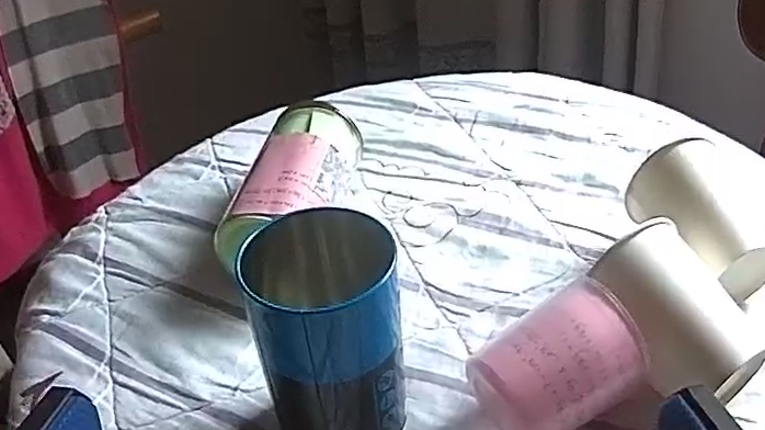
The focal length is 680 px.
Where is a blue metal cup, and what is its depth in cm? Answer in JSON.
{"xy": [319, 270], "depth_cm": 29.8}
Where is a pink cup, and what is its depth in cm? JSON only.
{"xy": [568, 359], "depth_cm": 27.8}
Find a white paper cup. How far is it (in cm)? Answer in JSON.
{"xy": [684, 185], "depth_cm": 35.5}
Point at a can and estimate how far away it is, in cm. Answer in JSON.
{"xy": [307, 161], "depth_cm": 40.9}
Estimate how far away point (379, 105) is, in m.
0.58
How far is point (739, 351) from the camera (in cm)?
26.5
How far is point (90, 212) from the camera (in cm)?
112.4
